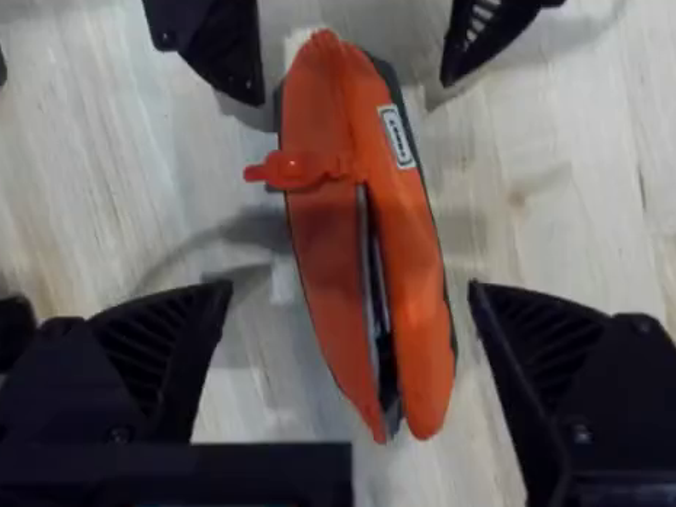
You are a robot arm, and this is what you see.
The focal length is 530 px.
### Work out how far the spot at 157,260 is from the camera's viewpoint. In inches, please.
Roughly 13.6in from the viewpoint.

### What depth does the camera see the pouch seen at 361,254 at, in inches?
Roughly 10.0in from the viewpoint.

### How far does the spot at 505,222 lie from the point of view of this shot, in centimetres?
Estimated at 35.1cm.

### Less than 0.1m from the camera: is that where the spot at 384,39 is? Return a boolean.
false

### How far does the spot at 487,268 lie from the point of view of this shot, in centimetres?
Looks like 35.4cm.

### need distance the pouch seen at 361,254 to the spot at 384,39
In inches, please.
It's about 6.2in.

